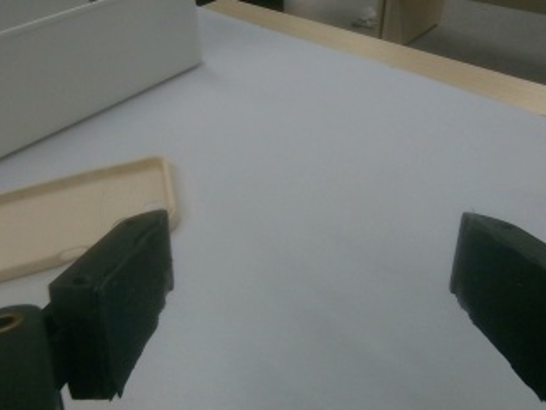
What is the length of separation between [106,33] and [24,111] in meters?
0.098

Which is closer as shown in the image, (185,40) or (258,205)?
(258,205)

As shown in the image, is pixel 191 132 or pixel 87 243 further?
pixel 191 132

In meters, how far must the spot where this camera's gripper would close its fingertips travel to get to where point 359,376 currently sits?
0.107

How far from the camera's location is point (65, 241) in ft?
0.829

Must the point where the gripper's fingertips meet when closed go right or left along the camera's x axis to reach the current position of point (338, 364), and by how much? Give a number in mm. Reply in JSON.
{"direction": "right", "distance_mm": 23}

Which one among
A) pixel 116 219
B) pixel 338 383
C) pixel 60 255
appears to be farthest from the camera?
pixel 116 219

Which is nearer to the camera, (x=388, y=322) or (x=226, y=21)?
(x=388, y=322)

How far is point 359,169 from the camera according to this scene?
284 millimetres

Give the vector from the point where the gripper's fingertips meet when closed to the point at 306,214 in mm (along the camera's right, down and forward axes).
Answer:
(13, -2, 145)

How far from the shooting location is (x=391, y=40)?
1.805m

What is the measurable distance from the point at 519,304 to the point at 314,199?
0.194m

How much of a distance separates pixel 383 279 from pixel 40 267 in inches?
8.48

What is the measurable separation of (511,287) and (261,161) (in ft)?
0.776

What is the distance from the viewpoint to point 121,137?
13.22 inches

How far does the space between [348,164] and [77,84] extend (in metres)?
0.253

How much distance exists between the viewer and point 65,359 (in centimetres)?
6.8

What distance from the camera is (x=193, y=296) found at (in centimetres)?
21.8

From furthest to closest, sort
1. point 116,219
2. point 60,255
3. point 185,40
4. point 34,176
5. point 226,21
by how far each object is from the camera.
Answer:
point 226,21 > point 185,40 > point 34,176 > point 116,219 > point 60,255

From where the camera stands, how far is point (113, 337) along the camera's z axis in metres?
0.069

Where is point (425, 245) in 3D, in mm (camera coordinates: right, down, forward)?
(96, 25, 232)

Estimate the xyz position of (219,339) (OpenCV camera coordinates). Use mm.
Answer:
(-29, 72, 199)

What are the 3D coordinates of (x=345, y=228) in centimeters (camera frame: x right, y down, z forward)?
(4.8, 1.5, 24.7)

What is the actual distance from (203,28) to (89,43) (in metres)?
0.208

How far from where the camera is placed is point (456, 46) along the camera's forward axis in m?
1.871

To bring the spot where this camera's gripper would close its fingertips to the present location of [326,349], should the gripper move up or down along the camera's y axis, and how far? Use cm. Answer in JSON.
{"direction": "down", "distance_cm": 6.6}

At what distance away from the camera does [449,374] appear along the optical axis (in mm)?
177
